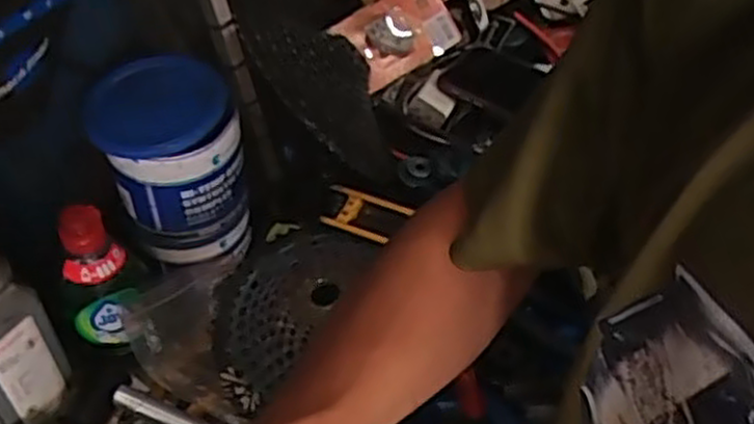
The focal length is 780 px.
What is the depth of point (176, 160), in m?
0.560
